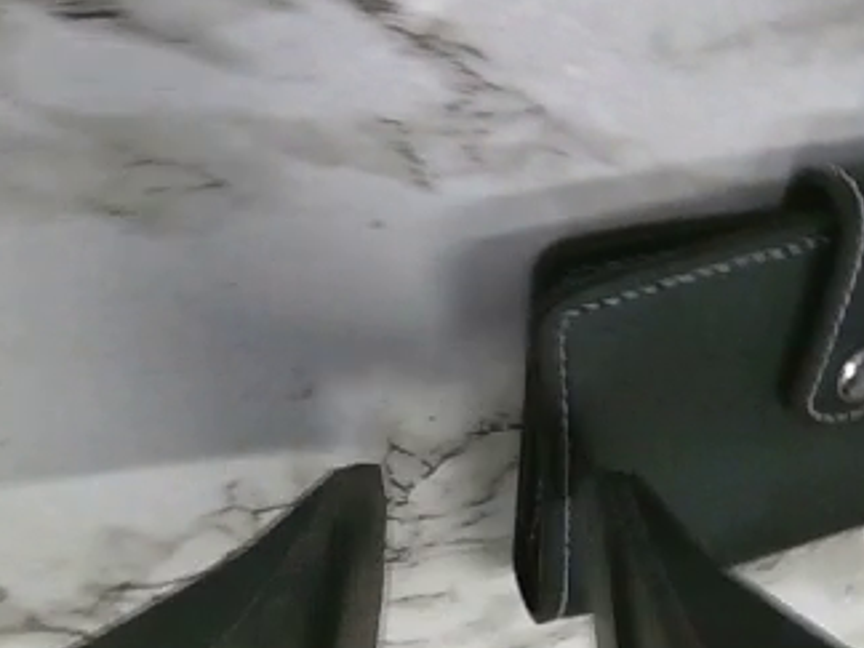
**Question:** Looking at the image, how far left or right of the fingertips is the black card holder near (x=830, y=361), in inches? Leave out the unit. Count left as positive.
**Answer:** -2.0

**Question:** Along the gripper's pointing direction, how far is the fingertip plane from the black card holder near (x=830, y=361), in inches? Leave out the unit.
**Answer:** 0.7

